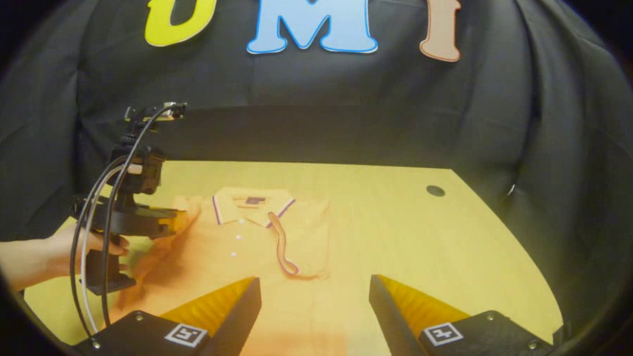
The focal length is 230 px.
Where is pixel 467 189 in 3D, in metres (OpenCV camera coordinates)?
(0.441, 0.036, 0.546)

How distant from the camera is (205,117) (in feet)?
1.922

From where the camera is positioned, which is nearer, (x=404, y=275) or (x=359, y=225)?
(x=404, y=275)

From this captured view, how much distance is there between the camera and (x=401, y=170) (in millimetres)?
652

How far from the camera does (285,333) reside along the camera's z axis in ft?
0.709

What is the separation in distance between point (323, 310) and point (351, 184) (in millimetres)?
370

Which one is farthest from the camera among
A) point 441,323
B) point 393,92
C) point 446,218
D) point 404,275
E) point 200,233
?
point 393,92

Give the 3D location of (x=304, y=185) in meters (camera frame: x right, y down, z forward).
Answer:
(-0.028, 0.021, 0.546)

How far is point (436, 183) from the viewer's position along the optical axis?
0.579 metres

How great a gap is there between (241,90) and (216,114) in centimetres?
11.0

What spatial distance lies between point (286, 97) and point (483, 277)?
650mm

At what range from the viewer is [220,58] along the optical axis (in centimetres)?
50.5

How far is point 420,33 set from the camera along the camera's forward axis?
17.97 inches

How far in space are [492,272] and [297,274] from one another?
0.353 meters

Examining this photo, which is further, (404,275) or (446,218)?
(446,218)

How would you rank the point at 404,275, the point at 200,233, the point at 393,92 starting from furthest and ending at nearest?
the point at 393,92, the point at 200,233, the point at 404,275

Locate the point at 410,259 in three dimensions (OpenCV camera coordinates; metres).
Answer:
(0.159, 0.155, 0.333)

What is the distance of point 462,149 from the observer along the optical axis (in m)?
0.640

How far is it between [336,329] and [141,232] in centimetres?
27.9

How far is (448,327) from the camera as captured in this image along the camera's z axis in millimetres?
61

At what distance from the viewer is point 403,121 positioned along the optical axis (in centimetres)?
60.4

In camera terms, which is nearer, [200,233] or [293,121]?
[200,233]

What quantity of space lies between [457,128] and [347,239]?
1.824ft
